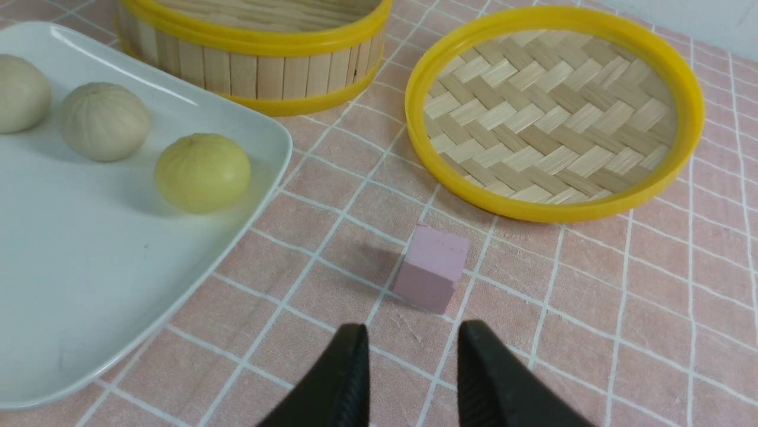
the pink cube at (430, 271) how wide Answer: Looks like 3.4 cm.
